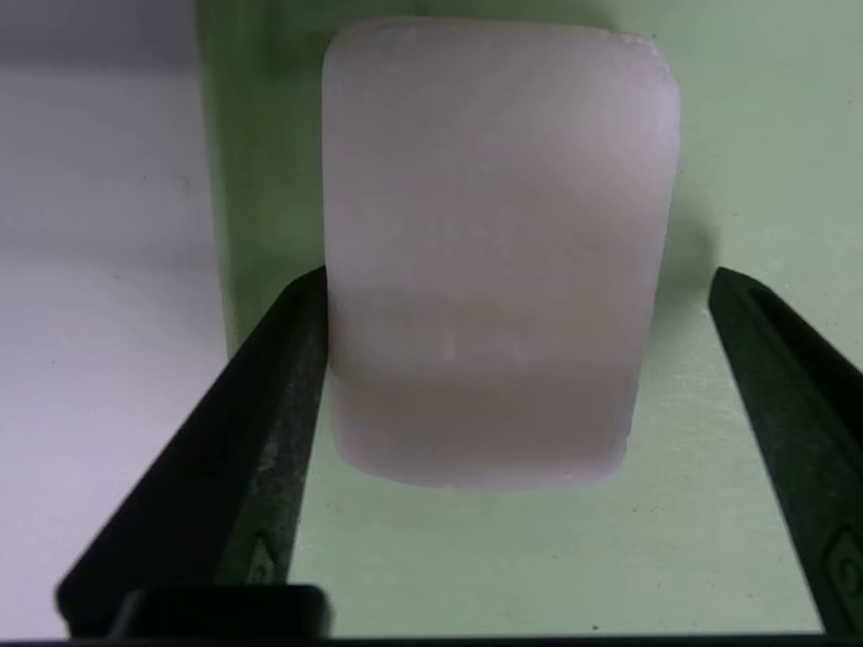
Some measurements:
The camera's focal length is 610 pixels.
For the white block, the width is 2in.
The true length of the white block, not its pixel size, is 3in.
